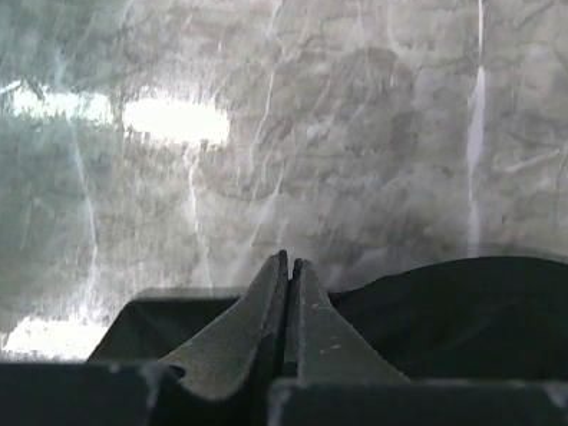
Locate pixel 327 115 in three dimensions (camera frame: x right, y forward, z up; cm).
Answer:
(1.4, 17.6, 3.1)

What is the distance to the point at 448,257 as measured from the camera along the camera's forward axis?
0.183m

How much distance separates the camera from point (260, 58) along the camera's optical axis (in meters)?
0.173

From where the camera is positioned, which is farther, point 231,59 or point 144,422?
point 231,59

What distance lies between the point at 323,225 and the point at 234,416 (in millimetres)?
133

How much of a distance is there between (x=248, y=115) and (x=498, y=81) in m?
0.080

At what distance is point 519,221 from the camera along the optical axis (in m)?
0.182

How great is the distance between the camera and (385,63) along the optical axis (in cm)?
17.4

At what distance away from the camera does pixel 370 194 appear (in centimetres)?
17.9

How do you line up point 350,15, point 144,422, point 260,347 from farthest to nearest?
point 350,15
point 260,347
point 144,422

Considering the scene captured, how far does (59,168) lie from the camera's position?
0.579 ft

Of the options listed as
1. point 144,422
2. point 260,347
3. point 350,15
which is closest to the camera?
point 144,422

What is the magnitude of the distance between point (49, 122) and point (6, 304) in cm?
5.9

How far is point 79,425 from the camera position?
3.3 centimetres

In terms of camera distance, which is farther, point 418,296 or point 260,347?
point 418,296

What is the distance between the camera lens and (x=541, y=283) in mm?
183

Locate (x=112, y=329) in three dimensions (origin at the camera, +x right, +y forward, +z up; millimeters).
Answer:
(-54, 183, -37)

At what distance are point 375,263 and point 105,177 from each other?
9.0 centimetres

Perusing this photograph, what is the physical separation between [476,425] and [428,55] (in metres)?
0.159

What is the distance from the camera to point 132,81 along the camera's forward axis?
173mm

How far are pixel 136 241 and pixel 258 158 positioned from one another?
4.7 cm

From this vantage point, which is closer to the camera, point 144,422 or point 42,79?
point 144,422

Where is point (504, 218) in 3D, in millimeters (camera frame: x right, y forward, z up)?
(73, 182, -2)
